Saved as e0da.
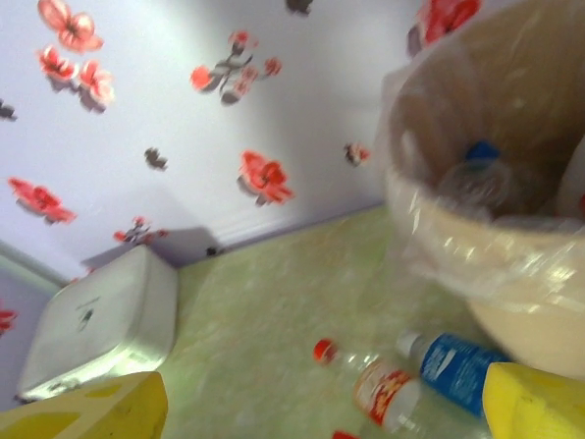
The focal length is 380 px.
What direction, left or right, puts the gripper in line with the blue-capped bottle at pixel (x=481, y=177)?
I'm going with right.
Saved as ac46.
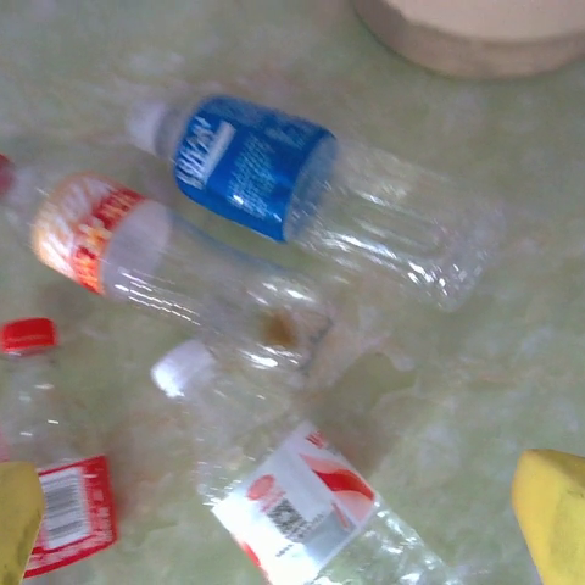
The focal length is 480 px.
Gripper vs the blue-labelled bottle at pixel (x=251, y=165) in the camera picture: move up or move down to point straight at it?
Go up to aim at the blue-labelled bottle at pixel (x=251, y=165).
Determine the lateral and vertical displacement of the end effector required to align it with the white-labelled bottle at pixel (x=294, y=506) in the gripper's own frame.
1 centimeter to the right and 10 centimeters down.
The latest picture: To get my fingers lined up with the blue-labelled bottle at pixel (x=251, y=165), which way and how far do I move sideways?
Around 1 centimeter to the left.
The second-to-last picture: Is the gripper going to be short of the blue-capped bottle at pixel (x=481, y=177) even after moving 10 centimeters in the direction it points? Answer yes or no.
Yes.
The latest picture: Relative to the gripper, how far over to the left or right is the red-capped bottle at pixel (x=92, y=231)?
That's 9 centimeters to the left.
